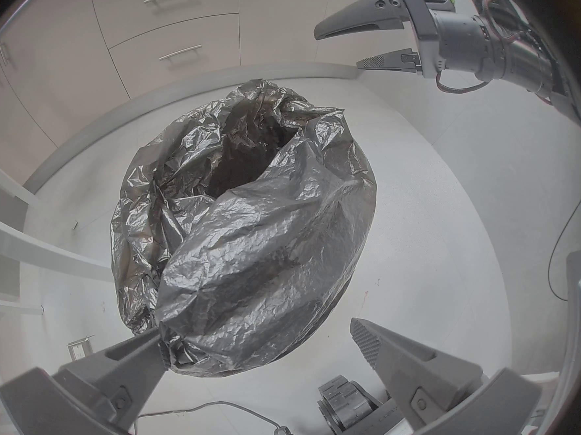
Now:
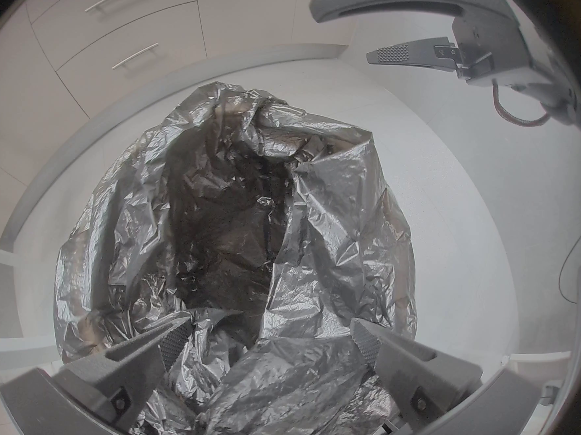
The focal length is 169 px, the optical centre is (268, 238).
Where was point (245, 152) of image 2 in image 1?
[271, 124]
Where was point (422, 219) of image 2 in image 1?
[415, 224]
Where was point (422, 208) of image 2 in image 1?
[417, 214]
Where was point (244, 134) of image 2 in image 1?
[273, 112]
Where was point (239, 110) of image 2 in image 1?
[272, 99]
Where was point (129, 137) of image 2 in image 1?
[163, 122]
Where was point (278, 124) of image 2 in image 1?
[293, 110]
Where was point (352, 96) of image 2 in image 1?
[364, 114]
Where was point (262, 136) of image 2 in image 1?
[283, 116]
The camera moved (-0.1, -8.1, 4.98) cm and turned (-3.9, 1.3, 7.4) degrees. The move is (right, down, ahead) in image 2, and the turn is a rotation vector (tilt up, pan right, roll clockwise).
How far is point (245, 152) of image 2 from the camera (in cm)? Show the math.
Match in image 1: (271, 124)
Lens distortion: too large to triangulate
Depth ≈ 12.5 cm
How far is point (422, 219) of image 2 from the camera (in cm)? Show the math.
Match in image 1: (415, 224)
Lens distortion: too large to triangulate
Depth ≈ 38.7 cm
